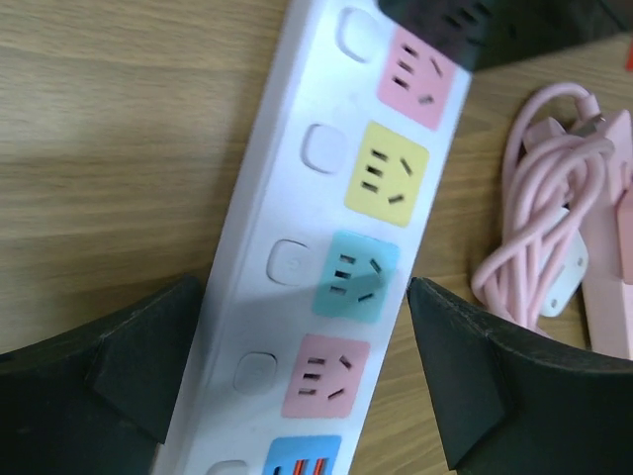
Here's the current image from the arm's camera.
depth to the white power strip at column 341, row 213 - 143mm.
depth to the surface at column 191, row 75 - 139mm.
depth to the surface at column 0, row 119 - 115mm.
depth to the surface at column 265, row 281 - 134mm.
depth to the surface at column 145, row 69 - 131mm.
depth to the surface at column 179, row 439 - 133mm.
